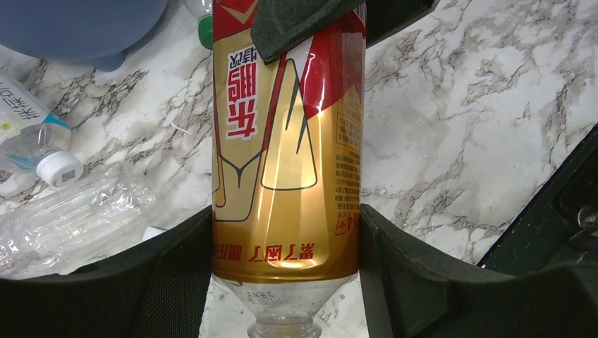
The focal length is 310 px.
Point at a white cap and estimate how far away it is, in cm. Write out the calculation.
Pixel: (58, 169)
Edge pixels: (46, 156), (72, 182)
Size in pixels = sqrt((72 - 46)^2 + (182 - 156)^2) = 37 px
True size: about 3.0 cm
Distance = focal length * true size / size in pixels = 310 * 3.0 / 37 = 25.1 cm
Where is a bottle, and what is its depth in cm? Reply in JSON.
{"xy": [289, 110], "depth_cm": 11.3}
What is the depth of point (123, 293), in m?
0.066
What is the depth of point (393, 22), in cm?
17.5
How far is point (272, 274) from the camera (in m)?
0.109
